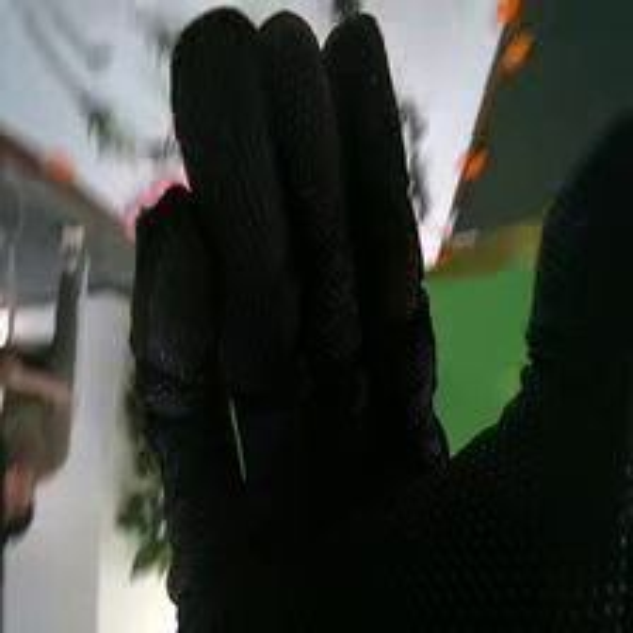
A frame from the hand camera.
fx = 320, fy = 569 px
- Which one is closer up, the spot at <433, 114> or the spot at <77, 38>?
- the spot at <77, 38>
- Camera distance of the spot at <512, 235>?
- 398 millimetres
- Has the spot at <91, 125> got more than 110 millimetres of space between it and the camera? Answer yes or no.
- yes
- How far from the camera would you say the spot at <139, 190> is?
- 255 millimetres
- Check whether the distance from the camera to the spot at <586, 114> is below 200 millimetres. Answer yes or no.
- no
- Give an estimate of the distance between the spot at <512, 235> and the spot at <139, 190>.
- 412 millimetres
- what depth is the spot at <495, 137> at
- 254 millimetres
